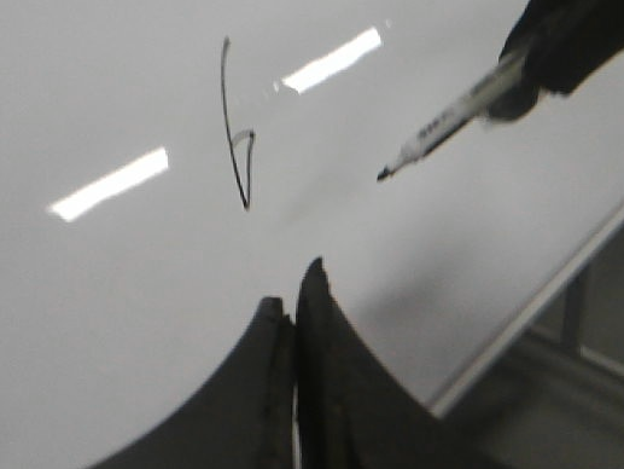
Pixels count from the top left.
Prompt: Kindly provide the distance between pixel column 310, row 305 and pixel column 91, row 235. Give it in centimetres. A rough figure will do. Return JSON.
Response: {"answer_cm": 27}

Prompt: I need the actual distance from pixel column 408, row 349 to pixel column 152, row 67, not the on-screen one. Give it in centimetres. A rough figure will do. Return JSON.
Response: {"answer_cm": 27}

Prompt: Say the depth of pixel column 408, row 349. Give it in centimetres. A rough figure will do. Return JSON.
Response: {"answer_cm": 46}

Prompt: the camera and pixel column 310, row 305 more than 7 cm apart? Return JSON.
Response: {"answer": true}

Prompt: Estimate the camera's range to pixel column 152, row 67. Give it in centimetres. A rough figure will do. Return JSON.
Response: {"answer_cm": 38}

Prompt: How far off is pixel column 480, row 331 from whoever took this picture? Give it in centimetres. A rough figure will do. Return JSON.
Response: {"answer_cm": 49}

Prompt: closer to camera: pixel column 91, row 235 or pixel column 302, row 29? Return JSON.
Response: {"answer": "pixel column 91, row 235"}

